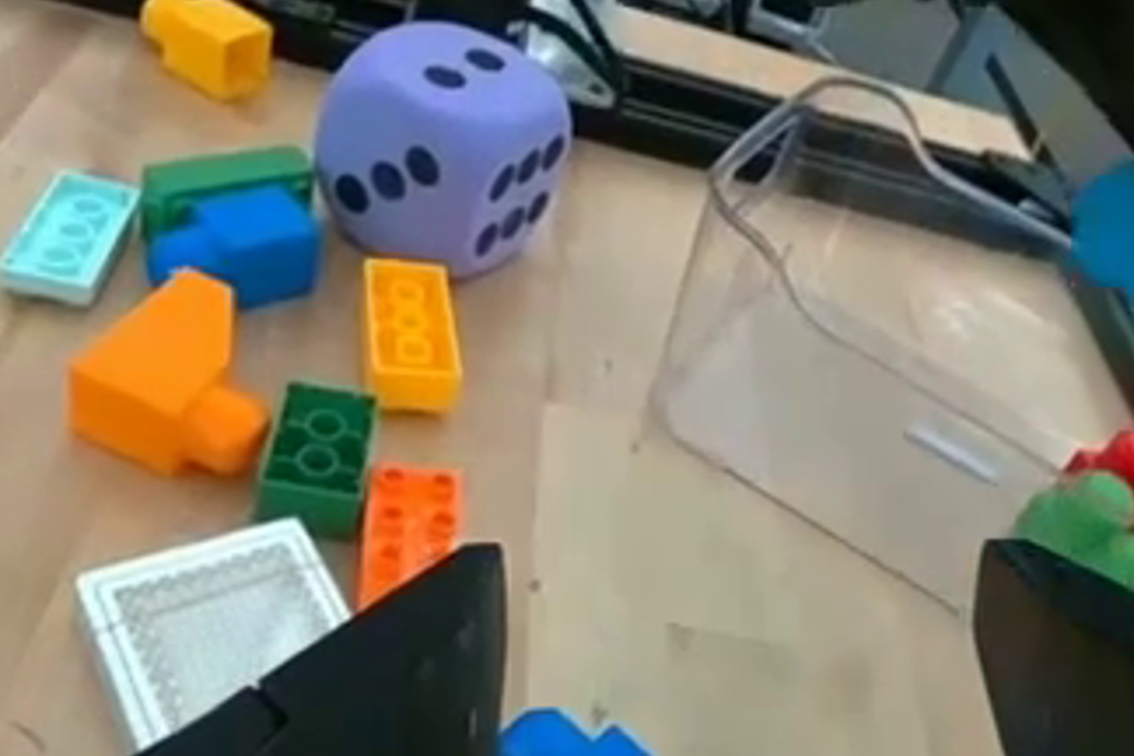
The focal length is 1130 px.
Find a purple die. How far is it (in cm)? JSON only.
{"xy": [439, 141], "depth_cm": 43.5}
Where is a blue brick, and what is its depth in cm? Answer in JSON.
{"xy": [246, 239], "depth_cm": 41.5}
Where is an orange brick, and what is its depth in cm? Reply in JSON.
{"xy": [159, 414], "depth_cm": 34.9}
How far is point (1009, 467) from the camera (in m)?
0.382
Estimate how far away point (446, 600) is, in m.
0.089
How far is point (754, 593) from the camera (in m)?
0.406
